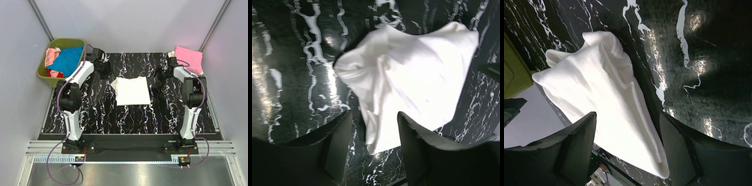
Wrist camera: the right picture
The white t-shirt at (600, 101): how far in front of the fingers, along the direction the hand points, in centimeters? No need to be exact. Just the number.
4

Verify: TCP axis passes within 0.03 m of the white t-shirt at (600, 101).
No

